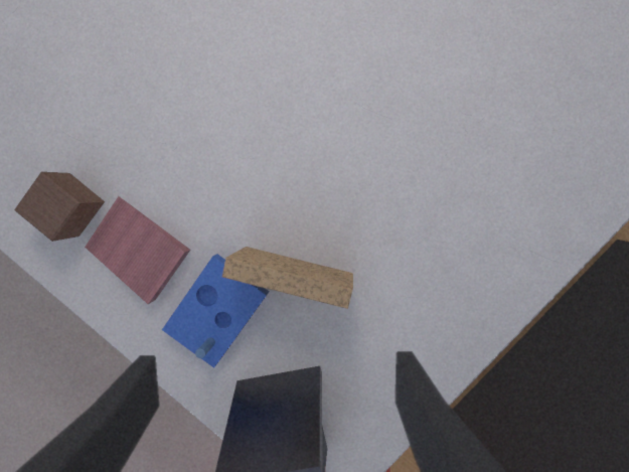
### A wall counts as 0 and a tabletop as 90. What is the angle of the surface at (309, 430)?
19°

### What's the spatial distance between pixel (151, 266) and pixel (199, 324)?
6.4 cm

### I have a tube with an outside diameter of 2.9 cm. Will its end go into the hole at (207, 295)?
No

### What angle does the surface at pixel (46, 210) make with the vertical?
90°

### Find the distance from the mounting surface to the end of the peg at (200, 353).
2.7 cm

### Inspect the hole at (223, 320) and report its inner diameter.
1.4 cm

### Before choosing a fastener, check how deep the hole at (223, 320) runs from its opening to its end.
0.7 cm

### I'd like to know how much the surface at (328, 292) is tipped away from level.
0°

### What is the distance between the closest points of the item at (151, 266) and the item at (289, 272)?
4.6 cm

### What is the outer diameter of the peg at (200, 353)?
0.8 cm

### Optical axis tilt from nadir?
8°

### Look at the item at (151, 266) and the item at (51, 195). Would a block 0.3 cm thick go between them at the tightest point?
Yes

